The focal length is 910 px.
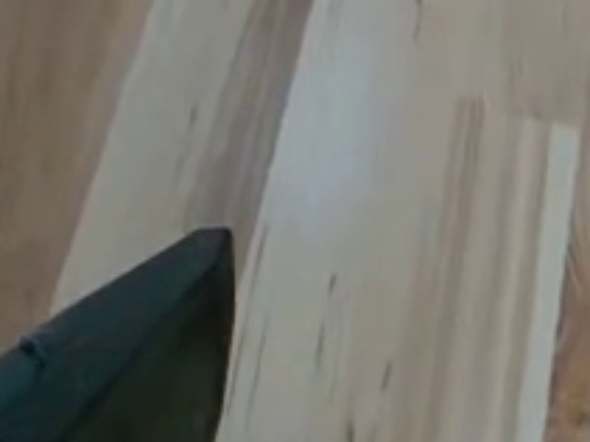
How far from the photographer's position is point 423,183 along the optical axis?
10.16 inches

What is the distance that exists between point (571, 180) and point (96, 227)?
0.136 m

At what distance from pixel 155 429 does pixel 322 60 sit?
7.69 inches

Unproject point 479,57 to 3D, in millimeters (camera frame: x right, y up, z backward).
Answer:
(57, 50, -270)

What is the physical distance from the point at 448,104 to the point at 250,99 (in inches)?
2.31

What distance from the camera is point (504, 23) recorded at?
274 millimetres

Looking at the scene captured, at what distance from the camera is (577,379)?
25.1 cm

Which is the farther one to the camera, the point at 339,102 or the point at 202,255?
the point at 339,102

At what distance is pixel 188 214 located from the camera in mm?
247

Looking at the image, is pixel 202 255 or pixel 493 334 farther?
pixel 493 334

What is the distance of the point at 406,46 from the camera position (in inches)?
10.53

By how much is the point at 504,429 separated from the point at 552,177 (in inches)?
2.89

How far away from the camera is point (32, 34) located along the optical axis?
0.252 metres

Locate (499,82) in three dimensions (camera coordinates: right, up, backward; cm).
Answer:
(6.2, 4.2, -26.9)

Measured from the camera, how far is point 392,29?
26.8 cm

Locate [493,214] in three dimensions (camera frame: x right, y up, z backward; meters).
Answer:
(0.057, 0.002, -0.259)

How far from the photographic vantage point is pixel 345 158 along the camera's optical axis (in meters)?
0.257

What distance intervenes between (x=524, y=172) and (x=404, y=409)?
0.253 ft

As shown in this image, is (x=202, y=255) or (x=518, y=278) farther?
(x=518, y=278)

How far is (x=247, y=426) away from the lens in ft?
0.777
